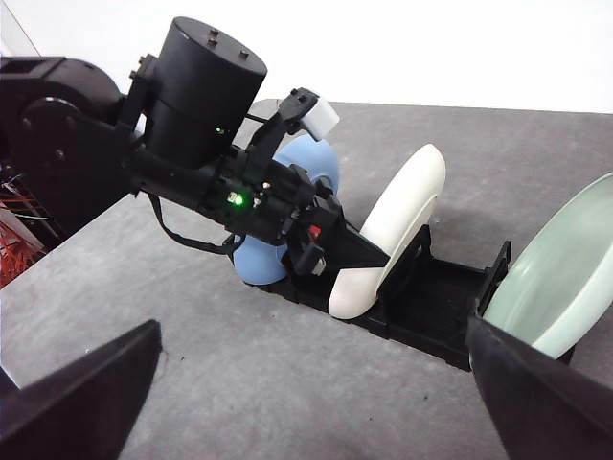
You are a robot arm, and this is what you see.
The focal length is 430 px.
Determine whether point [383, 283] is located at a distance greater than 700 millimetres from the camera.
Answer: No
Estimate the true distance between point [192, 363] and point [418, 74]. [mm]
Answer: 624 millimetres
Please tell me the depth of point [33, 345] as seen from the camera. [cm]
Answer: 64.7 centimetres
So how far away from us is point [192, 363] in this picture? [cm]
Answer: 52.5 centimetres
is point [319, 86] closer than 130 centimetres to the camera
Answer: Yes
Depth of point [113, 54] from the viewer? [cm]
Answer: 143.9 centimetres
